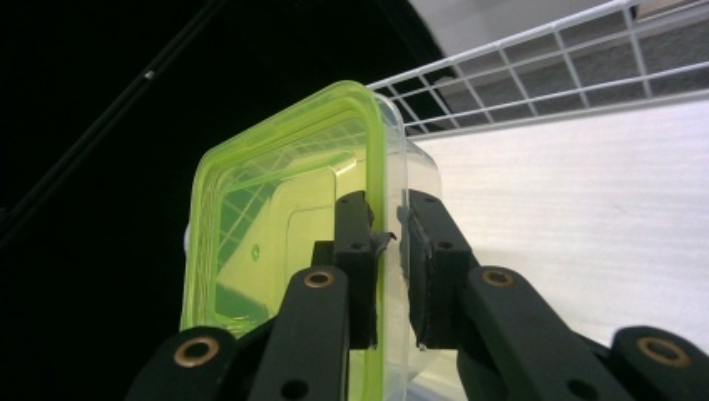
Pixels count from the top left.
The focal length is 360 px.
Distance of the spot at pixel [443, 159] from the lens?
(A) 227 millimeters
(B) 461 millimeters
A
Depth of the spot at pixel [94, 47] from the viewer?
(A) 211 millimeters
(B) 452 millimeters
(C) 968 millimeters
C
Does the spot at pixel [241, 102] lie beyond 700 millimeters of the camera?
(A) Yes
(B) No
A
Say the depth of the spot at pixel [101, 291].
(A) 2142 millimeters
(B) 1004 millimeters
(C) 9756 millimeters
(D) 4571 millimeters
B
please estimate depth for the spot at pixel [183, 157]
(A) 3372 millimeters
(B) 5815 millimeters
(C) 1134 millimeters
(D) 1955 millimeters
C
Please give distance of the spot at pixel [443, 159] from the spot at pixel [183, 157].
(A) 1087 millimeters
(B) 709 millimeters
(C) 1666 millimeters
A
dist the spot at pixel [94, 47] to the spot at pixel [92, 238]?
(A) 957 millimeters
(B) 514 millimeters
B
